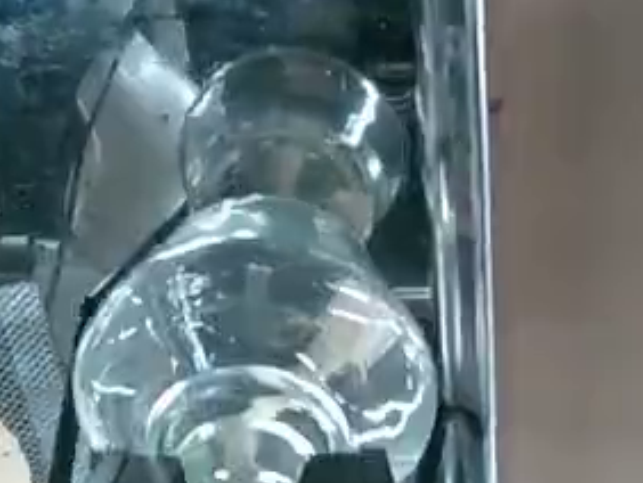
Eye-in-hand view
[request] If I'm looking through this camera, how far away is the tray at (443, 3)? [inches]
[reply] ~8.3 inches
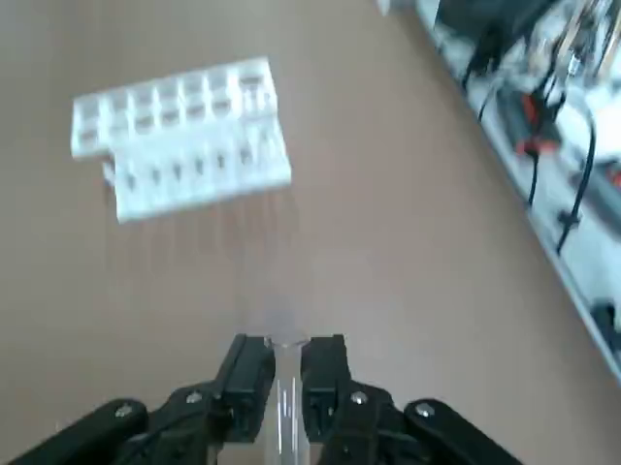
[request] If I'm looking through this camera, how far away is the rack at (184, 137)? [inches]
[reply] ~16.9 inches
